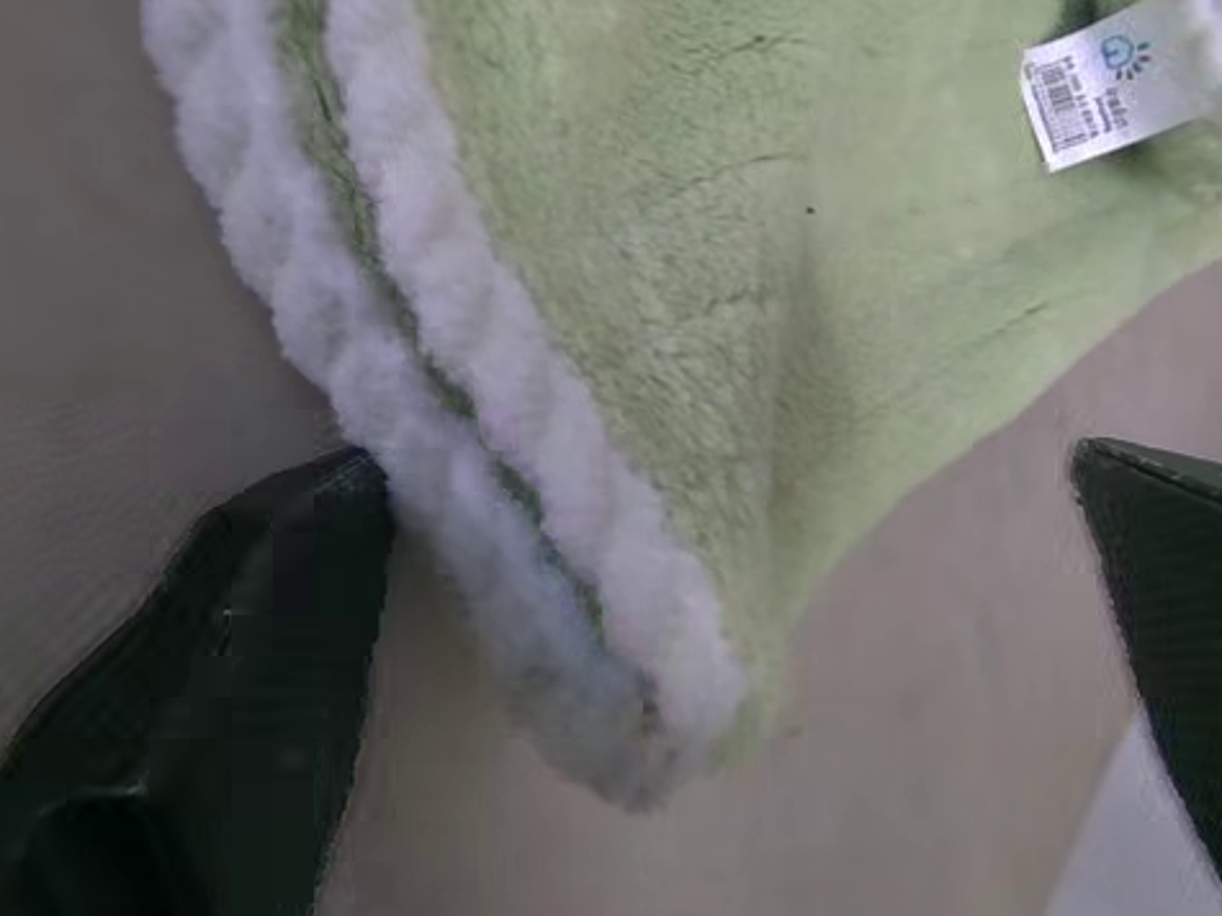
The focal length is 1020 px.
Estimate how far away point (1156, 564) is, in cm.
8.6
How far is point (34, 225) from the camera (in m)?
0.076
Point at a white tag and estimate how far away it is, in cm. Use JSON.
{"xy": [1099, 86], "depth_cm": 19.9}
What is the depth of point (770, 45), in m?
0.120
